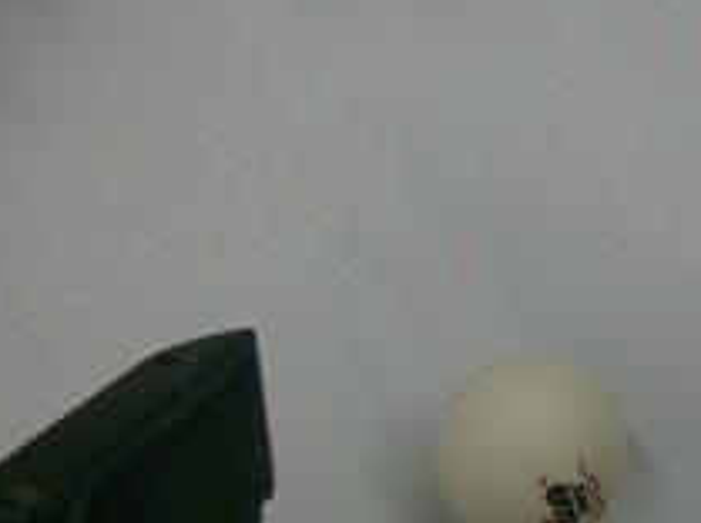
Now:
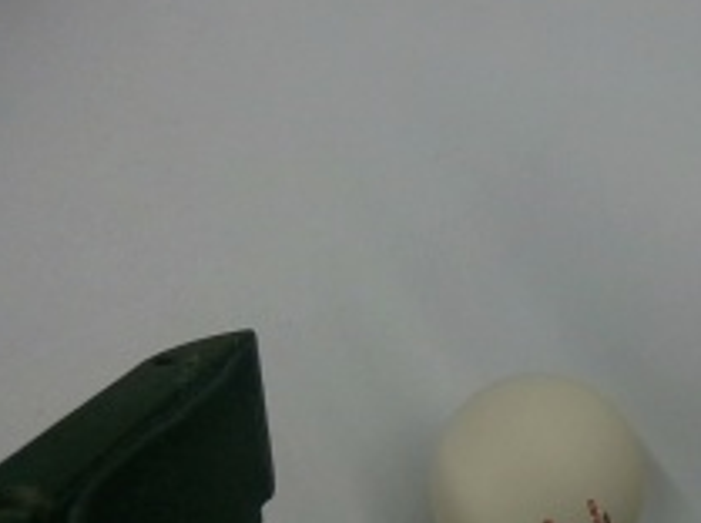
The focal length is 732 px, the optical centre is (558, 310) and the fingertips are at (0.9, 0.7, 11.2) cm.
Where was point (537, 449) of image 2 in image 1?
[532, 417]
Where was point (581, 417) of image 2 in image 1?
[570, 390]
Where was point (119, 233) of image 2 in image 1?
[132, 232]
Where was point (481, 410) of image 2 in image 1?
[481, 385]
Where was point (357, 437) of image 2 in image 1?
[362, 415]
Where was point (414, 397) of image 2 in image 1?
[414, 380]
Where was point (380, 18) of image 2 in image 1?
[378, 34]
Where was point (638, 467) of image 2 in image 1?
[622, 436]
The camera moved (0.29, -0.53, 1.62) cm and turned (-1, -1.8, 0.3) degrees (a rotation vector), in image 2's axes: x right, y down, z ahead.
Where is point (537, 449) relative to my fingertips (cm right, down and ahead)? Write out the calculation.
Match in image 1: (532, 417)
Lens distortion: small
With the camera's turn undone = (532, 417) rotated by (1, 1.8, -0.3) degrees = (556, 404)
Disparity in y = 404 - 449 = -45 px
Pixels from centre = 404 - 310 = 94 px
Depth = (focal length * move down - pixels from centre * move ahead) / disparity = (732 * (-0.53) - 94 * 1.62) / (-45) = (-387.96 - 152.28) / (-45) = -540.24 / (-45) = 12.0 cm
Right of the camera = (x - centre x) * depth / focal length = (537 - 558) * 12.0 / 732 = -0.3 cm
Down from the camera = (y - centre y) * depth / focal length = (449 - 310) * 12.0 / 732 = 2.3 cm
Offset = (right, down, depth) - fingertips = (-0.3, 2.3, 12.0) - (0.9, 0.7, 11.2) = (-1.2, 1.6, 0.8) cm
Between the fingers? maybe
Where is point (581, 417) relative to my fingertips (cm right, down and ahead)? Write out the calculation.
Match in image 1: (570, 390)
Lens distortion: small
With the camera's turn undone = (570, 390) rotated by (1, 1.8, -0.3) degrees = (593, 377)
Disparity in y = 377 - 417 = -40 px
Pixels from centre = 377 - 310 = 67 px
Depth = (focal length * move down - pixels from centre * move ahead) / disparity = (732 * (-0.53) - 67 * 1.62) / (-40) = (-387.96 - 108.54) / (-40) = -496.5 / (-40) = 12.4 cm
Right of the camera = (x - centre x) * depth / focal length = (581 - 558) * 12.4 / 732 = 0.4 cm
Down from the camera = (y - centre y) * depth / focal length = (417 - 310) * 12.4 / 732 = 1.8 cm
Offset = (right, down, depth) - fingertips = (0.4, 1.8, 12.4) - (0.9, 0.7, 11.2) = (-0.5, 1.1, 1.2) cm
Between the fingers? maybe
